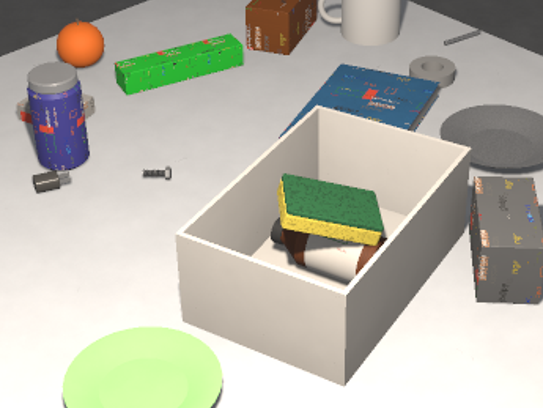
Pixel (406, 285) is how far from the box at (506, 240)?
I'd say 0.4 ft.
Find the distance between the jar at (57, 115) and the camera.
It's roughly 4.8 ft from the lens.
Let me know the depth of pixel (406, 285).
That's 4.1 ft.
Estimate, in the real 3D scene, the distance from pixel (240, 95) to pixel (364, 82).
0.6 ft
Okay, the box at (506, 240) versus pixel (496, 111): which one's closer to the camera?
The box at (506, 240) is closer.
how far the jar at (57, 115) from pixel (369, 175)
Looks like 1.3 ft.
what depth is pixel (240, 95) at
Depth: 5.5 ft.
